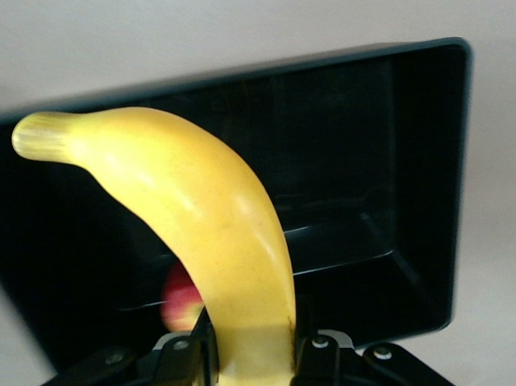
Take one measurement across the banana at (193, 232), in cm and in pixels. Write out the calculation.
Real size: about 10.3 cm
Edges: (94, 112), (292, 352)
Size in the image = sqrt((292 - 94)^2 + (352 - 112)^2) = 311 px
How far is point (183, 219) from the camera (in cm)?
10.3
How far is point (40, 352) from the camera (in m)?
0.27
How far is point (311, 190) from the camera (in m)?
0.35
